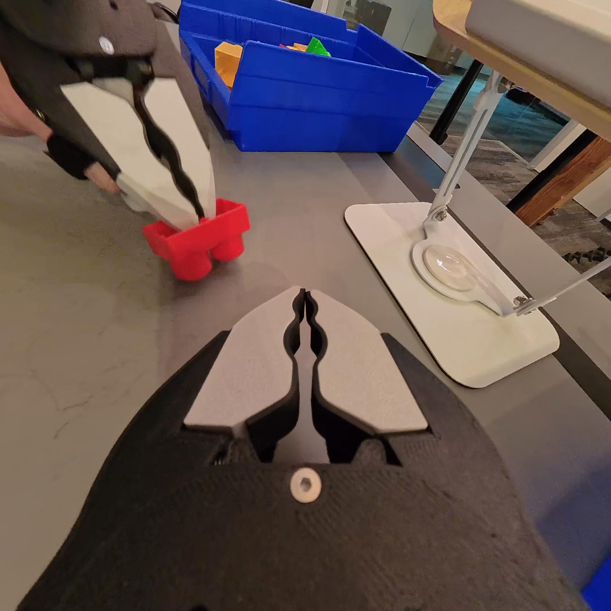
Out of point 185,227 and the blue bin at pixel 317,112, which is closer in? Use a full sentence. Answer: Out of point 185,227 and the blue bin at pixel 317,112, closest to the camera is point 185,227.
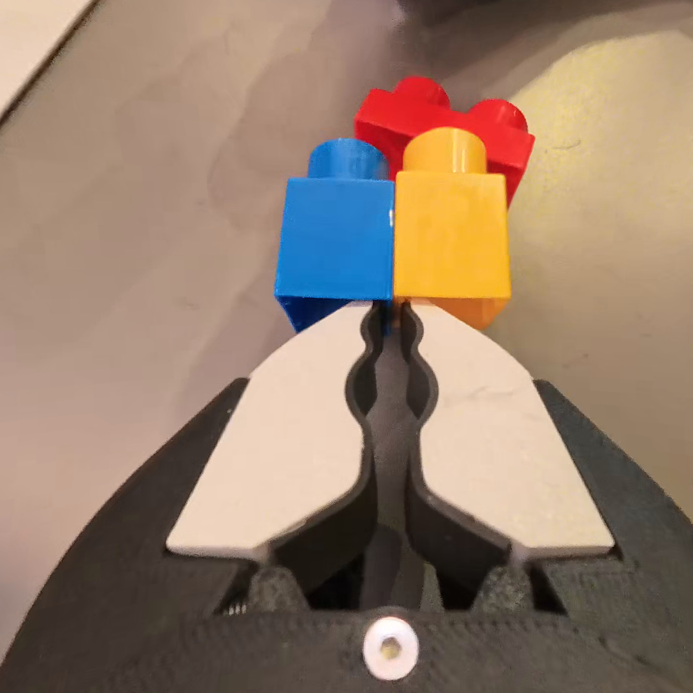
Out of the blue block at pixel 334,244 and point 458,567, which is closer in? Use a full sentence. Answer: Out of the blue block at pixel 334,244 and point 458,567, closest to the camera is point 458,567.
